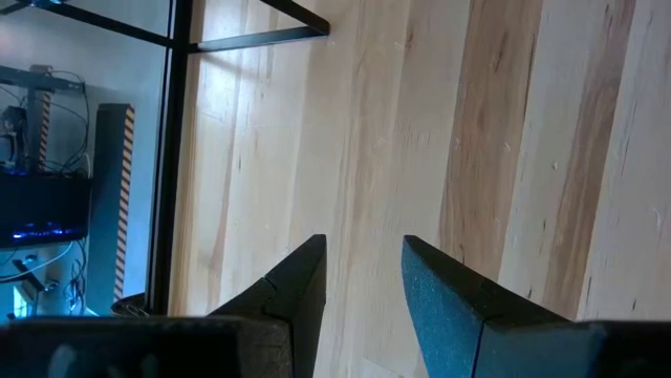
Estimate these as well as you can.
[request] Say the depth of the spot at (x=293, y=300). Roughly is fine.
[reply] ~6 centimetres
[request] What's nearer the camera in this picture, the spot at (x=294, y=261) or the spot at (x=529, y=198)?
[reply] the spot at (x=294, y=261)
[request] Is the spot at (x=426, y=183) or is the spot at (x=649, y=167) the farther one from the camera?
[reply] the spot at (x=426, y=183)
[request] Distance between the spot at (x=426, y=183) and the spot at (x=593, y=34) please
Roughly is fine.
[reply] ~13 centimetres
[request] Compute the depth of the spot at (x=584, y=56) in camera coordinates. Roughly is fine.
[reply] ~20 centimetres
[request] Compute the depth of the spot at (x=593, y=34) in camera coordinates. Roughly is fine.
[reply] ~19 centimetres
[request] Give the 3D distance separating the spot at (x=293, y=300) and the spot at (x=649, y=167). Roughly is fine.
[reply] ~21 centimetres
